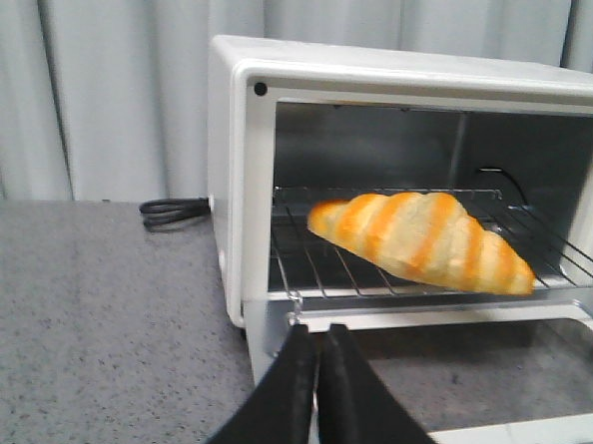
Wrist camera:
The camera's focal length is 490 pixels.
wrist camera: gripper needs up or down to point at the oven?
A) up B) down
B)
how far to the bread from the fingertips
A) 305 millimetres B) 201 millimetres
B)
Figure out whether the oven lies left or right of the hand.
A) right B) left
A)
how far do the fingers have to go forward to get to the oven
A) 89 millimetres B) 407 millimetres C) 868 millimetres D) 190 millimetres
D)
